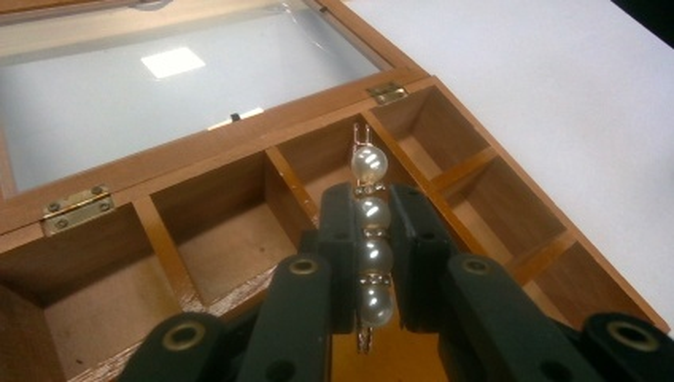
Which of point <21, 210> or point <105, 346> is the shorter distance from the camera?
Point <21, 210>
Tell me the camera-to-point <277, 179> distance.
17.8 centimetres
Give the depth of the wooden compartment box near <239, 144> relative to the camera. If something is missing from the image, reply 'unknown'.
17.6 centimetres
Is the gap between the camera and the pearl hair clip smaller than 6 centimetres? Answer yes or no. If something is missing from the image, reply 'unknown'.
No
